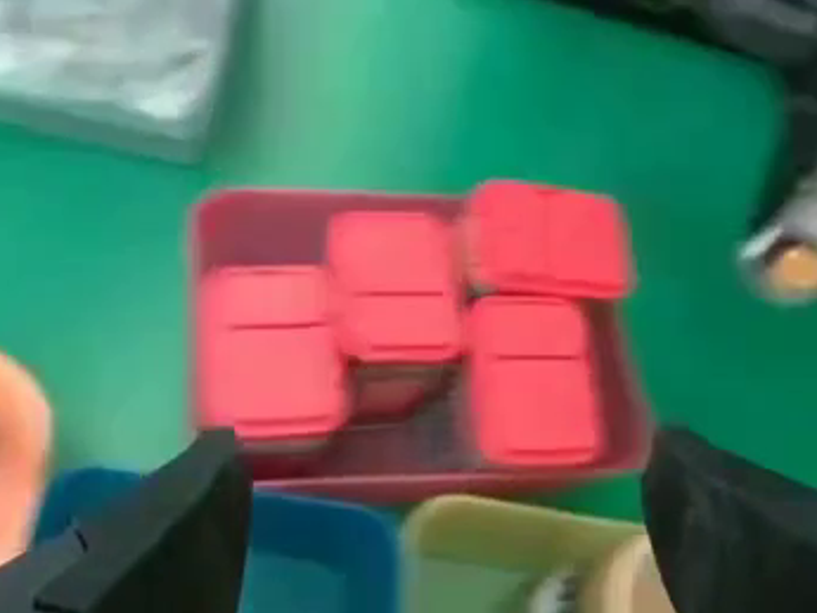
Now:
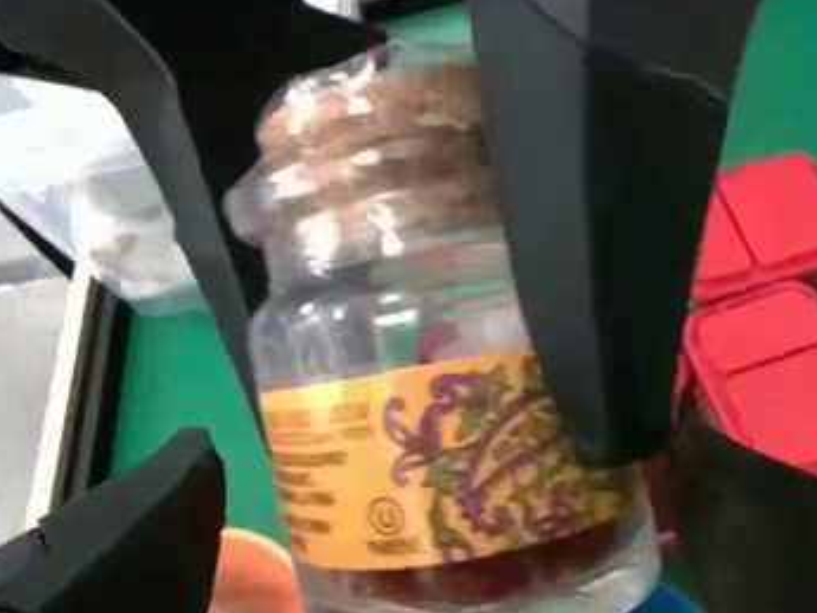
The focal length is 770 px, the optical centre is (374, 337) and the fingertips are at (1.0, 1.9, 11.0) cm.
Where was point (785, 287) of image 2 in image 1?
[563, 303]
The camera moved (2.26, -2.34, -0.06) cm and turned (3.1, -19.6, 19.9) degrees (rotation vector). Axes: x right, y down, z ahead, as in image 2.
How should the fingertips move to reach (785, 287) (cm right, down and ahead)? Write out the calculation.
Same point in image 1: (563, 303)
Lens distortion: small
Without the rotation = (563, 303) rotated by (-3.1, 19.6, -19.9) degrees = (853, 220)
Disparity in x = 853 - 785 = 68 px
Pixels from centre = 853 - 374 = 479 px
Depth = (focal length * move right - pixels from centre * move ahead) / disparity = (770 * 2.26 - 479 * (-0.06)) / 68 = (1740.2 - (-28.74)) / 68 = 1768.94 / 68 = 26.0 cm
Right of the camera = (x - centre x) * depth / focal length = (785 - 374) * 26.0 / 770 = 13.9 cm
Down from the camera = (y - centre y) * depth / focal length = (287 - 337) * 26.0 / 770 = -1.7 cm
Offset = (right, down, depth) - fingertips = (13.9, -1.7, 26.0) - (1.0, 1.9, 11.0) = (12.9, -3.6, 15.0) cm
Is that point where the fingertips would close? no
